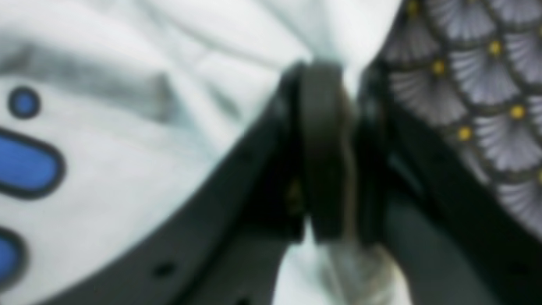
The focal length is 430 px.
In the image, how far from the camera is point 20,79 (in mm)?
146

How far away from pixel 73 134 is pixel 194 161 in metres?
0.038

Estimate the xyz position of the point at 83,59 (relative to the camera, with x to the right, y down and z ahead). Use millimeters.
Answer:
(-56, -29, 141)

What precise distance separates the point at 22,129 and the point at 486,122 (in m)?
0.163

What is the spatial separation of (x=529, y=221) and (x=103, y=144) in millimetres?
154

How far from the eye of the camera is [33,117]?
0.149 meters

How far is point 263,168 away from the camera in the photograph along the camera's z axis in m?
0.081

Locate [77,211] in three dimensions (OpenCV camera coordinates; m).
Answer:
(-0.060, 0.018, 0.150)

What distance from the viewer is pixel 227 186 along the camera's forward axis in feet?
0.258

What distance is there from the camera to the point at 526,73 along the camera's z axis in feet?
0.526

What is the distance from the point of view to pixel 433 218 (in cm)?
6.9

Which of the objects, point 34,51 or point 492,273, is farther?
point 34,51

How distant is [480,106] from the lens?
15.8 cm

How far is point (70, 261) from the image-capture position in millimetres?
149

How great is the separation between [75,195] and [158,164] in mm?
29

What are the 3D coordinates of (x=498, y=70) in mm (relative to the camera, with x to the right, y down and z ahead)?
(93, -33, 160)

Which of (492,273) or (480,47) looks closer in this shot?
(492,273)

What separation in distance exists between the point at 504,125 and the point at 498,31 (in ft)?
0.132

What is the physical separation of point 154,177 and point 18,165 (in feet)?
0.149

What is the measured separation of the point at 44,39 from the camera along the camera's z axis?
0.464 ft
